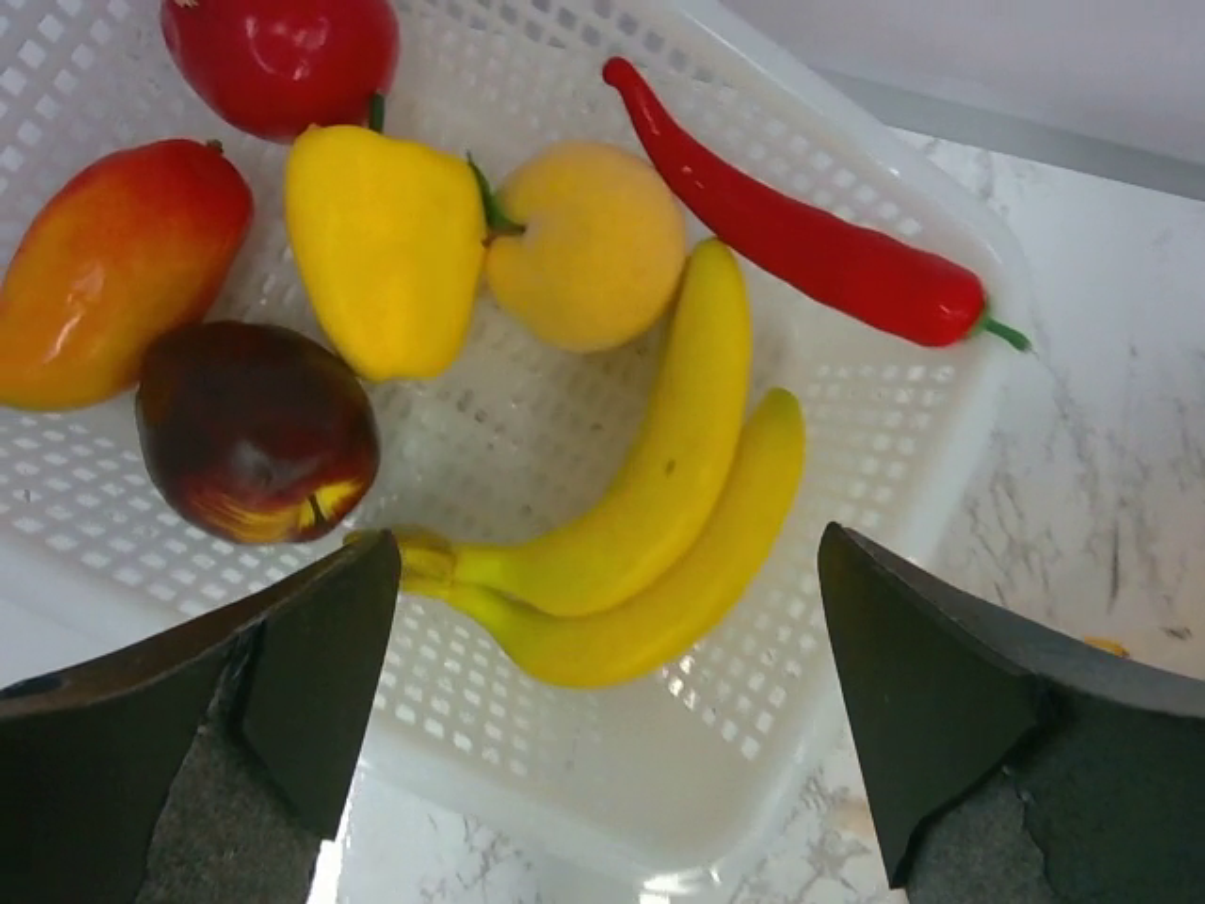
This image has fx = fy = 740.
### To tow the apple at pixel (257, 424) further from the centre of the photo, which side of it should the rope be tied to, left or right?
Left.

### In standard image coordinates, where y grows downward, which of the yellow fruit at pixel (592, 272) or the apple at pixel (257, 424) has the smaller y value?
The yellow fruit.

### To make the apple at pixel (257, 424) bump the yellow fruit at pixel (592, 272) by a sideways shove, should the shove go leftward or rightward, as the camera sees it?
Rightward.

